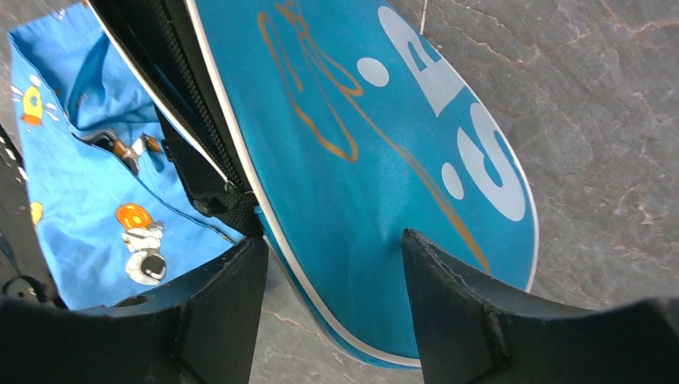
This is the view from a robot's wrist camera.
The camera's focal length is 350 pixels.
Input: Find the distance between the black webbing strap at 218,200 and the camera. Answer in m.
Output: 0.127
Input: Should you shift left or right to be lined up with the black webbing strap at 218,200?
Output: left
